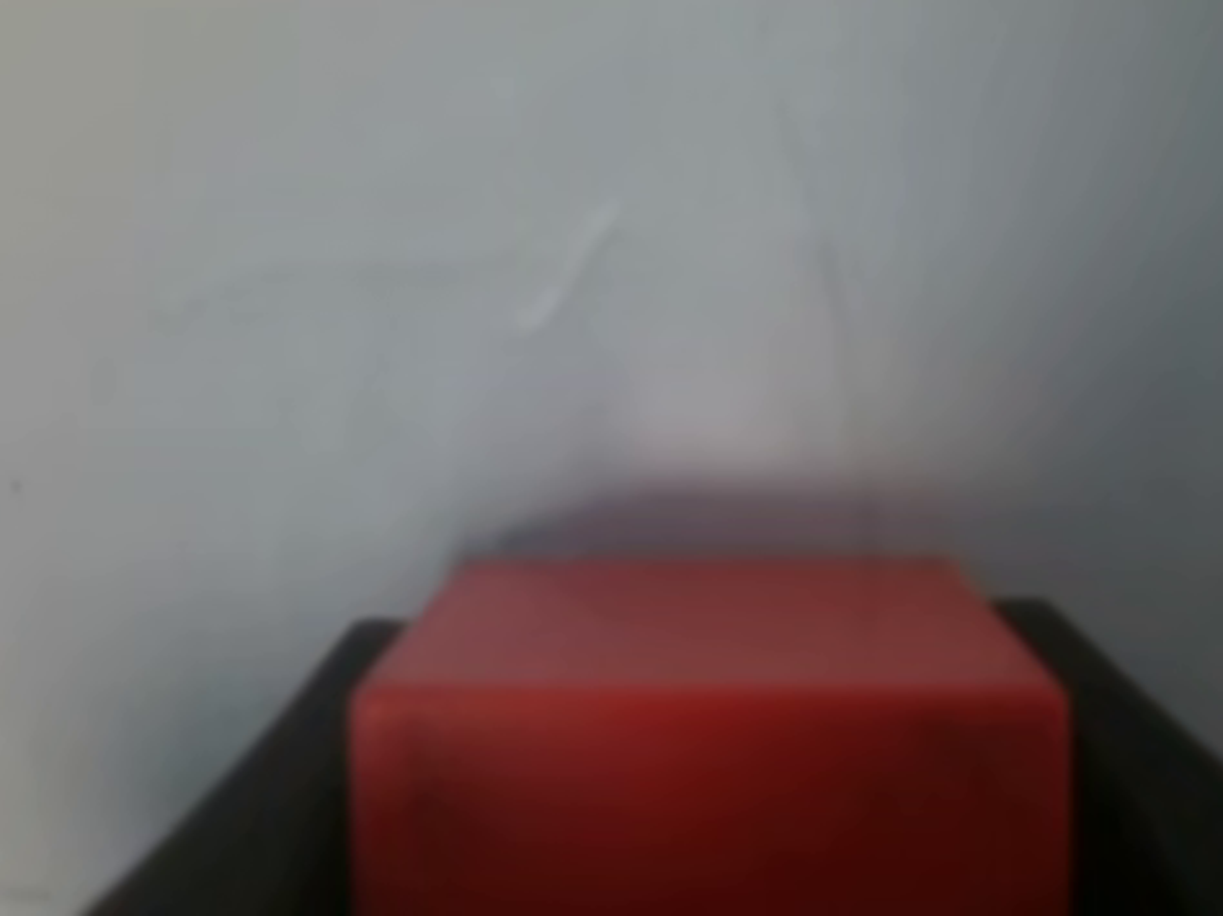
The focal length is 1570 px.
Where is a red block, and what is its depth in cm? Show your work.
Location: (826, 736)
Endpoints: (352, 737), (1066, 737)
Size in pixels = 1066 − 352 = 714 px
Real size ≈ 4.7 cm
Depth = focal length × real size / size in pixels = 1570 × 4.7 / 714 = 10.3 cm
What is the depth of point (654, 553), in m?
0.134
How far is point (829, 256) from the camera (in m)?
0.131
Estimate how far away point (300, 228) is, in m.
0.138
